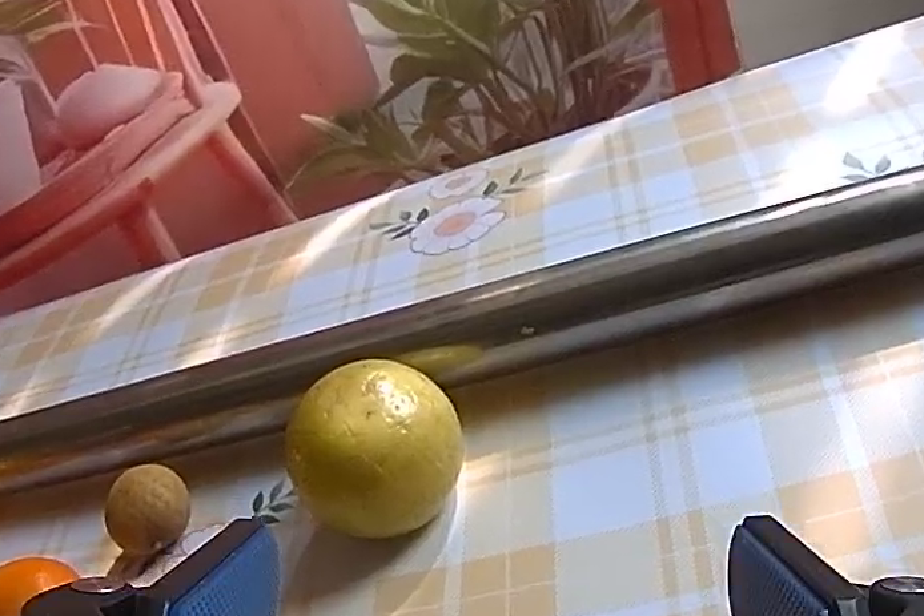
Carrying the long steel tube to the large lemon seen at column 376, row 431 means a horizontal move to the left in the frame.
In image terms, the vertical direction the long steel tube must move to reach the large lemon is down.
